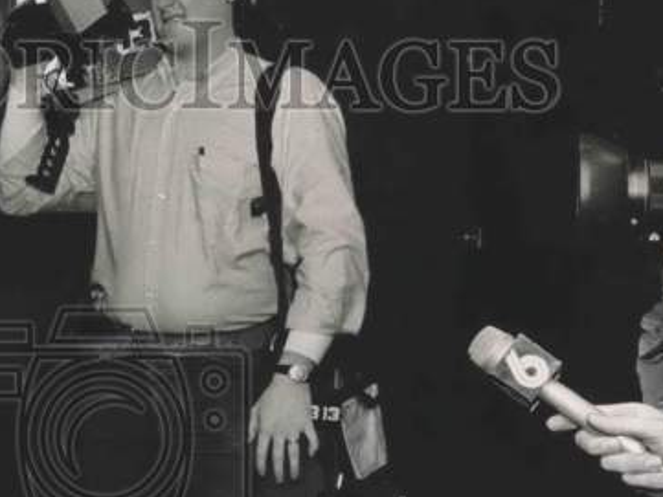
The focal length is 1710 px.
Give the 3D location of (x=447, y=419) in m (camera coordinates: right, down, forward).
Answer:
(0.24, 0.35, 3.61)

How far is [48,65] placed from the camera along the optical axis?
3352mm

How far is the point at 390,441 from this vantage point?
3.50m

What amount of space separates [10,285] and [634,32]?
1.36m

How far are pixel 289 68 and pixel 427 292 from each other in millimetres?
536

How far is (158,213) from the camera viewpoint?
334 cm

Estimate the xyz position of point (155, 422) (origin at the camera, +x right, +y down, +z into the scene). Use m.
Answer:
(-0.35, 0.35, 3.37)

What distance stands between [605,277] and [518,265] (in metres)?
0.17

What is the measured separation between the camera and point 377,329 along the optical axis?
11.4 feet

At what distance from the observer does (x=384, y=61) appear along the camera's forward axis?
3.49m

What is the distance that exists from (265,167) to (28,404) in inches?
26.0

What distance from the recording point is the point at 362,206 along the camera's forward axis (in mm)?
3483

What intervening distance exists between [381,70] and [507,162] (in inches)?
12.8

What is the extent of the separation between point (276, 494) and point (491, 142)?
33.5 inches

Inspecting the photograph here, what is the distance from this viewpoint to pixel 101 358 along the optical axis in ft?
11.1

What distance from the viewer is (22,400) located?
10.9 ft

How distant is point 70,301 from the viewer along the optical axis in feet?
11.1

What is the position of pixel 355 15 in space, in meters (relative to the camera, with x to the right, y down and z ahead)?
(0.05, -0.47, 3.50)
